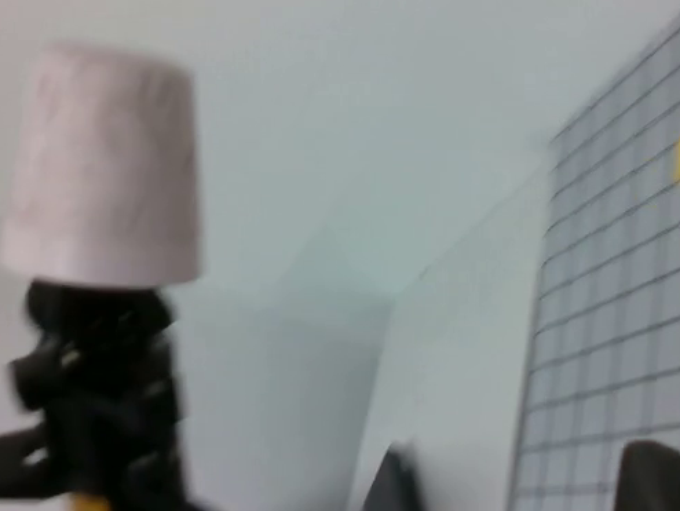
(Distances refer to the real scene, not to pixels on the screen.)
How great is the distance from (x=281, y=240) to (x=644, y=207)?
0.63 m

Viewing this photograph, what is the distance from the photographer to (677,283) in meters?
0.56

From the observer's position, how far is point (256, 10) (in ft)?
2.49

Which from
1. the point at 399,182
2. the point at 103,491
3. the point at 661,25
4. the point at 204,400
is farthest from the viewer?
the point at 204,400

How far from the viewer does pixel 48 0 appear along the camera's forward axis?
81.9 cm

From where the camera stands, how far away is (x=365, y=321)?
1.34m

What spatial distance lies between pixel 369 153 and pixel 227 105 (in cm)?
16.4

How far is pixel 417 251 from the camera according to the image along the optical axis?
44.10 inches

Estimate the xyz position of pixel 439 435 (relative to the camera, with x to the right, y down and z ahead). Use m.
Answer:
(0.109, 0.197, 0.906)

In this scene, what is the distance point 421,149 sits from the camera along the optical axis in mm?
894

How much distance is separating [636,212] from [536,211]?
0.20 metres

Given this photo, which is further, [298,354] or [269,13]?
[298,354]

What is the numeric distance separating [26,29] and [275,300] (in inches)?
24.84

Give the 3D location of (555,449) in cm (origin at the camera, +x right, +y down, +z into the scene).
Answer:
(16.8, 15.2, 64.9)

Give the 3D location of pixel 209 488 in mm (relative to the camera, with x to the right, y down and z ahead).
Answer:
(-202, 362, 1288)

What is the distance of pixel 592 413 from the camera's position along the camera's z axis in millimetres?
611

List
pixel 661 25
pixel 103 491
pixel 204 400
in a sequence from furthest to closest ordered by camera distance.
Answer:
1. pixel 204 400
2. pixel 661 25
3. pixel 103 491

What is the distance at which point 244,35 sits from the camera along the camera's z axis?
79.3 centimetres

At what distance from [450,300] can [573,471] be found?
1.338 ft

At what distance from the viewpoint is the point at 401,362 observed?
1129mm

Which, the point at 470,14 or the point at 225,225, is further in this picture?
the point at 225,225

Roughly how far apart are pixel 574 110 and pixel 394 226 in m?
0.34
